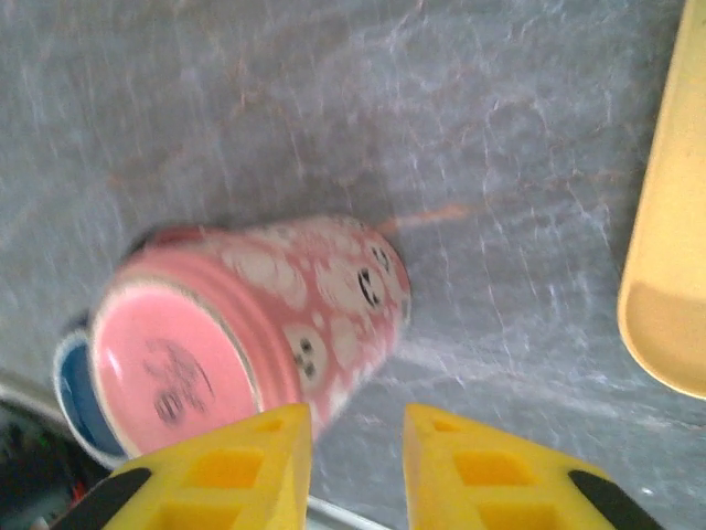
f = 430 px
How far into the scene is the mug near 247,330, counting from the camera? approx. 0.119m
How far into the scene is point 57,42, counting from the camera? approx. 0.288m
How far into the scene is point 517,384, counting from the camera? approx. 0.208m
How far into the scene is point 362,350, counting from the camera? approx. 0.161m
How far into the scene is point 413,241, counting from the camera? approx. 0.215m
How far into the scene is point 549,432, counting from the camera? approx. 0.206m
